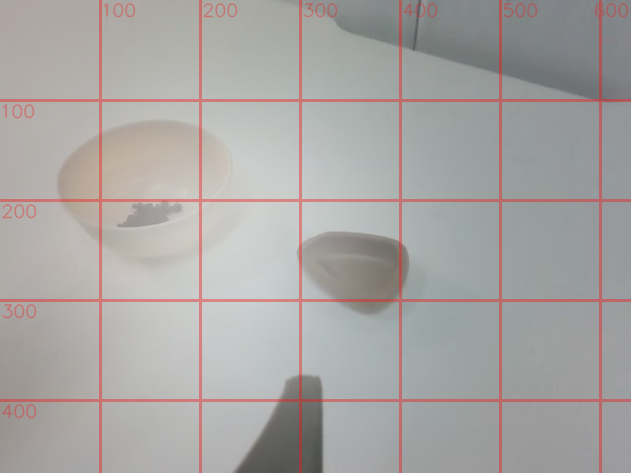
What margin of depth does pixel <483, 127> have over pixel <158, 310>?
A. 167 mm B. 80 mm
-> A.
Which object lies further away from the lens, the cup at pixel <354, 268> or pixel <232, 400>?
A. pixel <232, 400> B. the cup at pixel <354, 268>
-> B.
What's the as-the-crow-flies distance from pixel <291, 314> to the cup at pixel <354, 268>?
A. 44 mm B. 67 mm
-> B.
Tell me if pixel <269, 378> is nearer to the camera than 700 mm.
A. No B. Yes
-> B.
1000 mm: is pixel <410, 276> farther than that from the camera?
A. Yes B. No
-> B.
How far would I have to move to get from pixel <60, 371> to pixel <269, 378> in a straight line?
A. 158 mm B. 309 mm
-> A.
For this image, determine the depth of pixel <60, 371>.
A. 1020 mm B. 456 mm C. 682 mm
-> B.
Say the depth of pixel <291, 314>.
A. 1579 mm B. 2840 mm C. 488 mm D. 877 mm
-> C.
